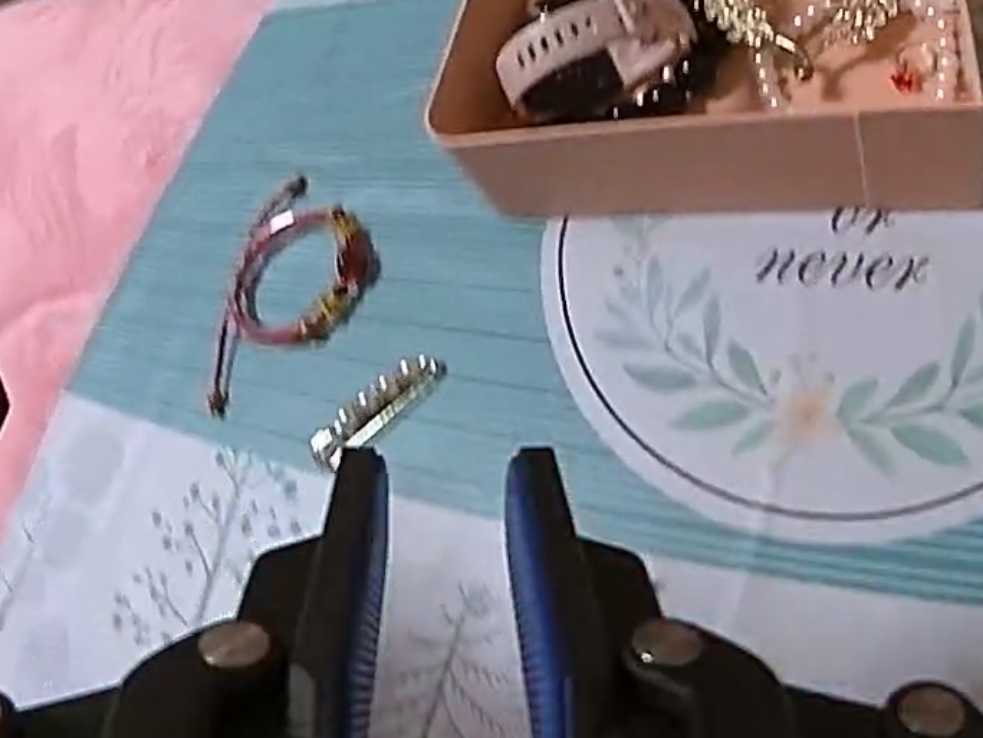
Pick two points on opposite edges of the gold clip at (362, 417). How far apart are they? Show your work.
Physical size ≈ 5.5 cm
Edge pixels: (312, 456), (438, 361)
Apparent size = √((438 - 312)² + (456 - 361)²) = 158 px
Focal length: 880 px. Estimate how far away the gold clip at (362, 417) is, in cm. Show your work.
Depth = focal length · physical size / apparent size = 880 · 5.5 / 158 = 30.6 cm
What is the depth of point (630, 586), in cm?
9.2
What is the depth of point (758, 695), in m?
0.07
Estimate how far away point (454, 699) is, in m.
0.23
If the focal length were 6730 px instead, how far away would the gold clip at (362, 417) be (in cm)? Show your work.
Depth = focal length · physical size / apparent size = 6730 · 5.5 / 158 = 234.3 cm
